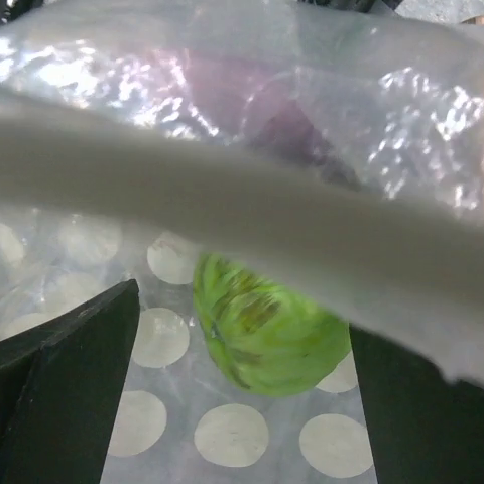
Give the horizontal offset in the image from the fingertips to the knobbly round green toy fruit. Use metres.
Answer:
right by 0.013
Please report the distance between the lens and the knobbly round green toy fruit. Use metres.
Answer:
0.151
